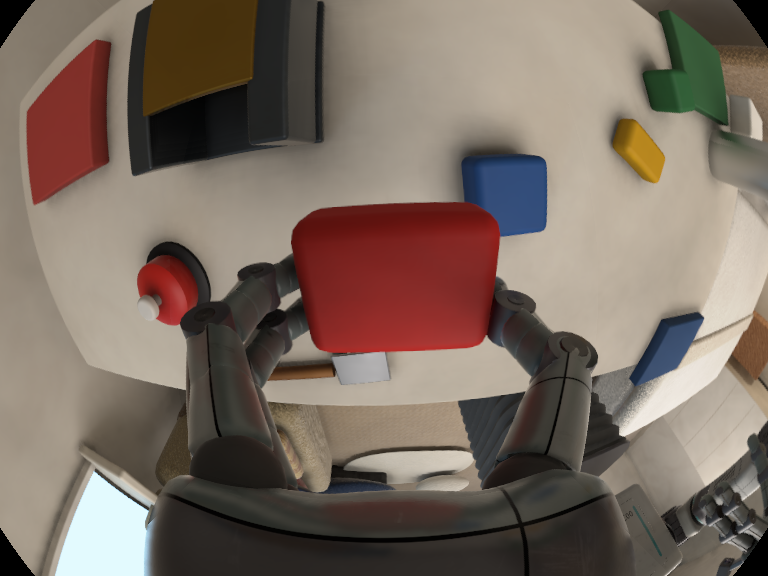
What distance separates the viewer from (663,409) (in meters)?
0.854

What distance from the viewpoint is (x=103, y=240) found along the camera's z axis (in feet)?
0.751

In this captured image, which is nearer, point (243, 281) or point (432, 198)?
point (243, 281)

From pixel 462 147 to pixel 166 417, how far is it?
5.276 ft

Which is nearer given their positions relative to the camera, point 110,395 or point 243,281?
point 243,281

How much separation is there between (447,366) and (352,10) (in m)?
0.407

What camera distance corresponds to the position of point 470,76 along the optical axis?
0.181 m

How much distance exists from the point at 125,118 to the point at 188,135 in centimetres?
15.0

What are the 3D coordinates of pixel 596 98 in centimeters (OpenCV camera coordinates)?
(22.8, -20.3, 17.8)

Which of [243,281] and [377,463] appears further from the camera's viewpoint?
[377,463]

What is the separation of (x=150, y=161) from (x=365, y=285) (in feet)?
0.579

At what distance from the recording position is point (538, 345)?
0.267 feet

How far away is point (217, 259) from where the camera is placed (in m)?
0.256

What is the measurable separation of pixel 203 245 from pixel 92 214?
217 millimetres

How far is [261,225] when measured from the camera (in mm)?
242

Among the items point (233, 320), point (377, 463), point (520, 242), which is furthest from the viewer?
point (377, 463)

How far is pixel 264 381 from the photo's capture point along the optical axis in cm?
9.2

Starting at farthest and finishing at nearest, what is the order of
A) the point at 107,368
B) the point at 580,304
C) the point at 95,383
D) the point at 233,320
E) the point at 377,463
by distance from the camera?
the point at 377,463 → the point at 95,383 → the point at 107,368 → the point at 580,304 → the point at 233,320

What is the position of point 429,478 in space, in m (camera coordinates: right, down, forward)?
(0.396, 1.657, 1.951)

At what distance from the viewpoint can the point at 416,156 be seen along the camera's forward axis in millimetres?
218

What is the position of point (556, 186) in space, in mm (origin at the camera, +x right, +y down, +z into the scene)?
(178, -105, 229)

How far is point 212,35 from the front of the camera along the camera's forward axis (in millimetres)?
88

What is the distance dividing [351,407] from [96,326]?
148.9 cm
